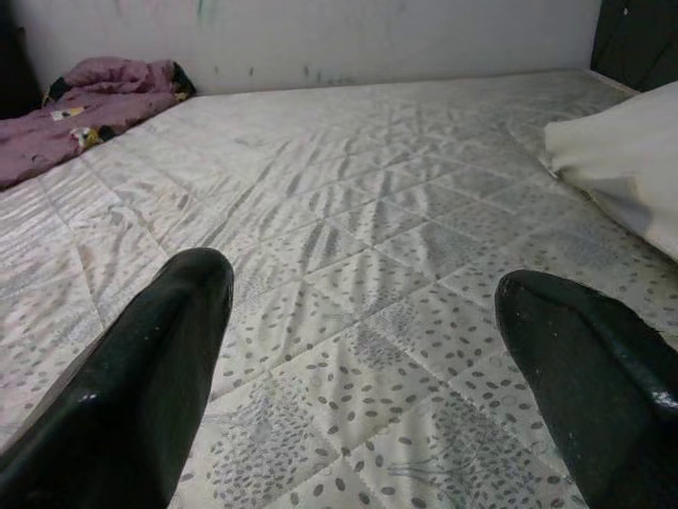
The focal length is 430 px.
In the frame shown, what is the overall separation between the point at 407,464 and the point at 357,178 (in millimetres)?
491

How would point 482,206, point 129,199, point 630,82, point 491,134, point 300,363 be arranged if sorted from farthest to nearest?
point 630,82 > point 491,134 > point 129,199 > point 482,206 > point 300,363

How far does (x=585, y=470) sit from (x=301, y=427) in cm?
25.6

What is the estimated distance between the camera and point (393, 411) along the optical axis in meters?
0.31

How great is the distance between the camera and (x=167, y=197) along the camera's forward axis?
0.70 m

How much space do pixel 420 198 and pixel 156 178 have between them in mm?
485

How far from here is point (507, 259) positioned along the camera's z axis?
46.5 centimetres

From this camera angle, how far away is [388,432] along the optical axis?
0.29m

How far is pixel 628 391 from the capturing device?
0.199 feet

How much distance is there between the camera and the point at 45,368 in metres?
0.38

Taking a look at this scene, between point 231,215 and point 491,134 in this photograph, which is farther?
point 491,134

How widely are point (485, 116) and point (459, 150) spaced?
226 mm

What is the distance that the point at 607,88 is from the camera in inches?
39.95

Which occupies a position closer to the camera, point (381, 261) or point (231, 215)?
point (381, 261)

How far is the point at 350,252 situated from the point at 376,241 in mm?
40

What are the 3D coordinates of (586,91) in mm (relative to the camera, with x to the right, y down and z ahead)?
(583, -386, 1018)

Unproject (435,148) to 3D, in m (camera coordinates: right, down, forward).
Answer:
(0.172, -0.190, 0.781)

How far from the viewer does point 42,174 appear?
88.1cm

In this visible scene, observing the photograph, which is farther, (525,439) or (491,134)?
(491,134)

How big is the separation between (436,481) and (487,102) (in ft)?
3.17

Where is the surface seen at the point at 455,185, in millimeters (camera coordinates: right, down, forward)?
(170, -103, 642)

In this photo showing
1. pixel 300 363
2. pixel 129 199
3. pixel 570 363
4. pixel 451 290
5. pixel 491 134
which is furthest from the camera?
pixel 491 134

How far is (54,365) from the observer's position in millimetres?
381
